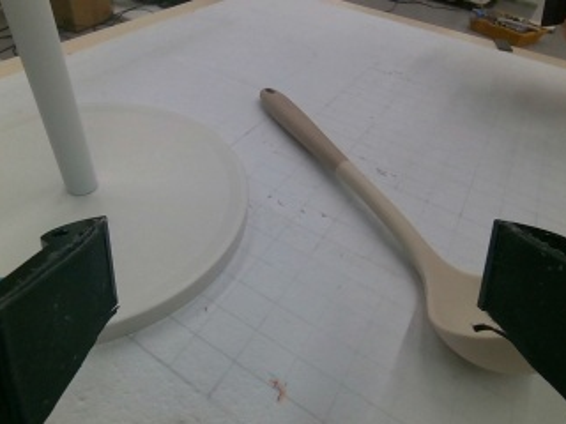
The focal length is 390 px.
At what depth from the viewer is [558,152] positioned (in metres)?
0.363

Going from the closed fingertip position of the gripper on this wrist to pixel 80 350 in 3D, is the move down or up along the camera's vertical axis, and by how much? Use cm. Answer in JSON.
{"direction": "down", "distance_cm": 2.0}

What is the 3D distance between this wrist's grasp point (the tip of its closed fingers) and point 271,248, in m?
0.122

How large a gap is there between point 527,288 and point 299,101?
1.036ft

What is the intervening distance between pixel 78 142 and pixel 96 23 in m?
2.280

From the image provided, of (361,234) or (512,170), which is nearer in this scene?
(361,234)

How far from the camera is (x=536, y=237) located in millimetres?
86

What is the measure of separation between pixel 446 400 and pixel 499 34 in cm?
288.9

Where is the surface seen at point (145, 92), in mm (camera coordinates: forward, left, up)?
(350, 128, 111)

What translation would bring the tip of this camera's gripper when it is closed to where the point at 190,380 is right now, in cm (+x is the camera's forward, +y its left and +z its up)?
(5.7, 4.4, -6.9)

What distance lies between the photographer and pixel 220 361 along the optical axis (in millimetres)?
179

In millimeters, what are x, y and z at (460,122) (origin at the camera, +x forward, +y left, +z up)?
(382, -171, 86)

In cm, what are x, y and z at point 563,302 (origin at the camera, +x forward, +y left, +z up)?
(7.7, -5.4, -1.8)

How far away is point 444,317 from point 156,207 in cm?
17.3

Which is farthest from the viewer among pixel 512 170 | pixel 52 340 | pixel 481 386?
pixel 512 170

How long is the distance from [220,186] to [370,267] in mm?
109

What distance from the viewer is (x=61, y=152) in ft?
0.683

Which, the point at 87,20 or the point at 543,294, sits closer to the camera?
the point at 543,294

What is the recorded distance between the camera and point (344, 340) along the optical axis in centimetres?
19.7

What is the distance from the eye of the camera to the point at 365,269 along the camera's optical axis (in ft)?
0.764

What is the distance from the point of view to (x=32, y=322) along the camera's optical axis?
5.8 centimetres

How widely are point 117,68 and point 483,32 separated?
9.237 ft

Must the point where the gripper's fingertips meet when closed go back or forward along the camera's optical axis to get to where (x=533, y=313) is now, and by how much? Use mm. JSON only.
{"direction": "back", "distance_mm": 30}

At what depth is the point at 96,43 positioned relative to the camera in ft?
1.361

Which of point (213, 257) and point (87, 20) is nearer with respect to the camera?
point (213, 257)

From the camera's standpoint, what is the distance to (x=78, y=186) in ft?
0.737

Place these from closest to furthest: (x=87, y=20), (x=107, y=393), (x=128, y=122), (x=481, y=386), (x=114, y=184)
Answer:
(x=107, y=393) → (x=481, y=386) → (x=114, y=184) → (x=128, y=122) → (x=87, y=20)
